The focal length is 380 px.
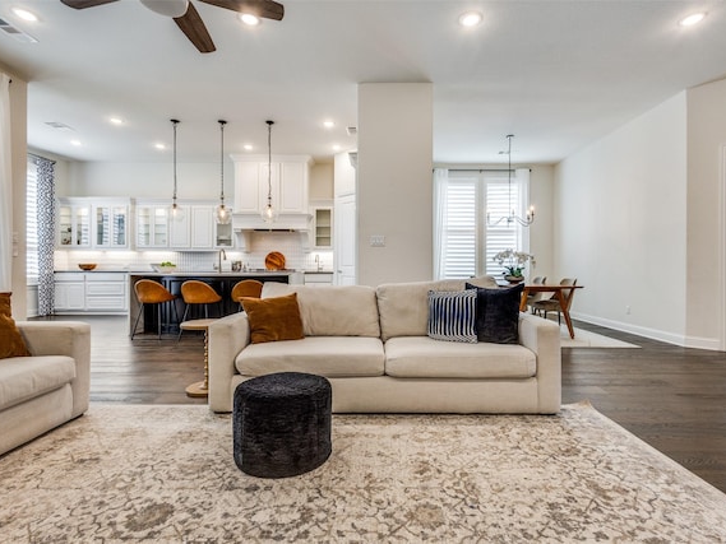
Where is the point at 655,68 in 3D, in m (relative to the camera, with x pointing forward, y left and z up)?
(3.94, -3.09, 2.15)

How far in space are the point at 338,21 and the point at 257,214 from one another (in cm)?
477

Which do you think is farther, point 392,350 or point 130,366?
point 130,366

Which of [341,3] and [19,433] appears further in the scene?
[341,3]

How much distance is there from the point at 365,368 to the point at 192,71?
3.82 metres

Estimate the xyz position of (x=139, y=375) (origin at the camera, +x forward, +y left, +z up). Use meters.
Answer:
(3.43, 1.94, -0.90)

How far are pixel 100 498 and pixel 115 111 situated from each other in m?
5.53

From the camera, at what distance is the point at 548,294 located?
6.88 m

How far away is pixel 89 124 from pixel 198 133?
4.95 feet

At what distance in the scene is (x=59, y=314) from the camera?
7557 millimetres

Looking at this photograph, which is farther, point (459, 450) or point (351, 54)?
point (351, 54)

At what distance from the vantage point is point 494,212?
7.75 metres

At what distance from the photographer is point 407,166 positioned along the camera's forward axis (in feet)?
14.3

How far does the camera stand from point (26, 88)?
454 centimetres

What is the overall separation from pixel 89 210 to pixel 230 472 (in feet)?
26.2

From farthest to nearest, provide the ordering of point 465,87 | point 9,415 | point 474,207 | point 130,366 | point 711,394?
point 474,207, point 465,87, point 130,366, point 711,394, point 9,415

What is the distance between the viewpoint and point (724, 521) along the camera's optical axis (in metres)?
1.37

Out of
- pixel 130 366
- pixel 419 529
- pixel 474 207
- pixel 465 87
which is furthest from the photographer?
pixel 474 207

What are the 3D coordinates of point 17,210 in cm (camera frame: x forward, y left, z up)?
(435, 378, 67)

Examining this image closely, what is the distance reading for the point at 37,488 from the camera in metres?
1.66

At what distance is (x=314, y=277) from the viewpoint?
7704 millimetres

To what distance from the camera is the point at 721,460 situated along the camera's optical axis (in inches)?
72.0

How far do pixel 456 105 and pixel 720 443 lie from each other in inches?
172
